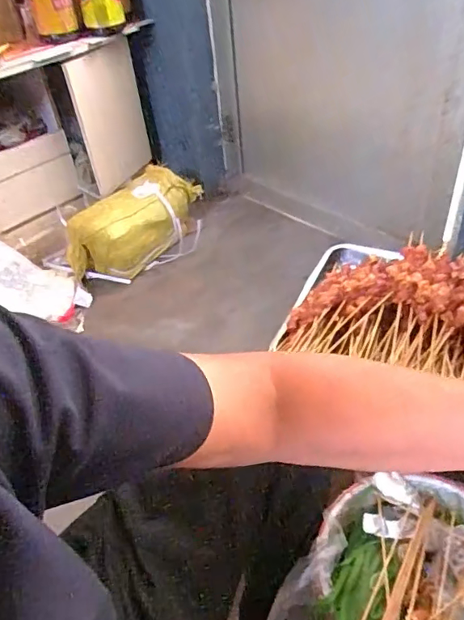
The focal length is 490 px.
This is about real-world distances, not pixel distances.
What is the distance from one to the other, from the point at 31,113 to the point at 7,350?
1220 millimetres

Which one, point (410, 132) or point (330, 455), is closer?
point (330, 455)

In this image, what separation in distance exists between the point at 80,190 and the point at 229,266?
1.591ft

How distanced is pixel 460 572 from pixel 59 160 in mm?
1295

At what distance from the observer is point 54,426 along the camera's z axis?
0.743 ft

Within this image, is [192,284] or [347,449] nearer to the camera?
[347,449]

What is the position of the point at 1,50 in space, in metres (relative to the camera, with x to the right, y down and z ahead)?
(-0.523, -0.588, 1.117)

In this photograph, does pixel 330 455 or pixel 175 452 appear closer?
pixel 175 452

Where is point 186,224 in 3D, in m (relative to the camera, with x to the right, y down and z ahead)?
(-0.146, -0.272, 1.570)

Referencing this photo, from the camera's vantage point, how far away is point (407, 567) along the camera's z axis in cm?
54.6

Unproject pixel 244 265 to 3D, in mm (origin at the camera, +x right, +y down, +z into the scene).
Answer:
(35, -125, 1371)

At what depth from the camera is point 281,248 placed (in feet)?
4.67

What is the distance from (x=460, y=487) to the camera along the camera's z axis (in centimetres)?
62.5

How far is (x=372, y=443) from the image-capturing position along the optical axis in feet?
1.05

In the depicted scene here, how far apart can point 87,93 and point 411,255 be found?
1.06m

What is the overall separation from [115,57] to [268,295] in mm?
744

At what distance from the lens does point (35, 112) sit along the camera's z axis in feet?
4.10

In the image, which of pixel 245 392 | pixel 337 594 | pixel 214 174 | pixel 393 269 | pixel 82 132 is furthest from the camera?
pixel 214 174

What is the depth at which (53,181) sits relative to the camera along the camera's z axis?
54.19 inches

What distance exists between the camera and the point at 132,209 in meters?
1.35

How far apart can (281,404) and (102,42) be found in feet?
4.02

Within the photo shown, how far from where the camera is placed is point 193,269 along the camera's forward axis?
136.8cm

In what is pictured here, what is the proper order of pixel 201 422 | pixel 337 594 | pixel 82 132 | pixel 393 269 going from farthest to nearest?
pixel 82 132 → pixel 393 269 → pixel 337 594 → pixel 201 422
